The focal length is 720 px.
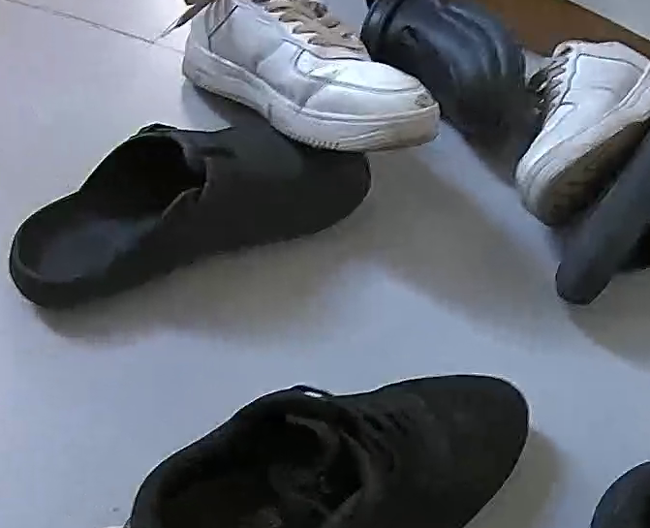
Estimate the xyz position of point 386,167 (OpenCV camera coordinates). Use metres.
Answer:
(0.053, -0.087, 0.643)

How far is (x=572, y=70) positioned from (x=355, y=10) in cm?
25.8

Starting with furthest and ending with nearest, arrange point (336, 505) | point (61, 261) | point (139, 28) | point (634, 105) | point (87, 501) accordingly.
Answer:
point (139, 28) → point (634, 105) → point (61, 261) → point (87, 501) → point (336, 505)

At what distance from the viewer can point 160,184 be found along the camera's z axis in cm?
54.7

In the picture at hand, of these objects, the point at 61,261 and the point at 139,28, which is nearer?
the point at 61,261

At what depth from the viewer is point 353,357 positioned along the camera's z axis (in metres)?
0.53

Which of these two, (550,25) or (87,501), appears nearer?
(87,501)

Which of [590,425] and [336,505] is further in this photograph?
[590,425]

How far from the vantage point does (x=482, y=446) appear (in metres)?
0.45

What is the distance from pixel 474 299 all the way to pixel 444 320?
34mm

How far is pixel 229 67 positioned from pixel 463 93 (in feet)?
0.66

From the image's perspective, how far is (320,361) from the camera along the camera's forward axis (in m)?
0.53

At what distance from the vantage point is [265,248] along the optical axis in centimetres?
57.8

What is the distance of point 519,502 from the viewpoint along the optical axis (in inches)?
19.05

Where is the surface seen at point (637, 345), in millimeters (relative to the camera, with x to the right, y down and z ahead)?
(266, 65, 573)

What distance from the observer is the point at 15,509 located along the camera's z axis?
442mm

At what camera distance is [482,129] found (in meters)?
0.63

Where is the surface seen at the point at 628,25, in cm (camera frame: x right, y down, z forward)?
(30.3, -26.2, 68.4)

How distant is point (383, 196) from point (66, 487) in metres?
0.35

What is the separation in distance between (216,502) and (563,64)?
50.1cm

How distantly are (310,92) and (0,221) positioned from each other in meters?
0.28

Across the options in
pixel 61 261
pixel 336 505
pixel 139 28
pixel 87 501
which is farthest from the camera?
pixel 139 28

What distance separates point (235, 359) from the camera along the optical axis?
1.712 feet
